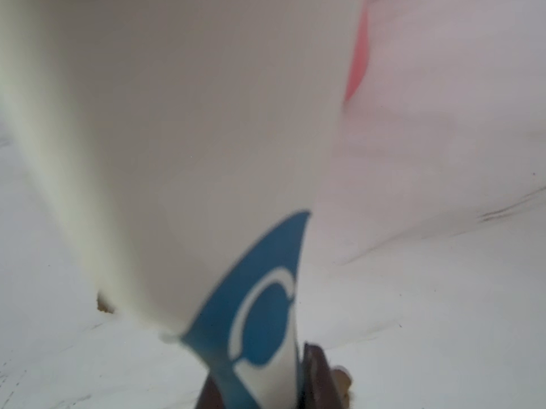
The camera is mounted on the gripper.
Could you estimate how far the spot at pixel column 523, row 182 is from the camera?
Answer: 286mm
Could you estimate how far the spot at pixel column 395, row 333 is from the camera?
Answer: 281mm
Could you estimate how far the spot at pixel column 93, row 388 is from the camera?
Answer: 340mm
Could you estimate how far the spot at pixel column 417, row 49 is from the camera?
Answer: 353mm
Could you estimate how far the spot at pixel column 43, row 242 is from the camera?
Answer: 418mm
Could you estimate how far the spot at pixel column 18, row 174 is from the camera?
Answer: 474mm
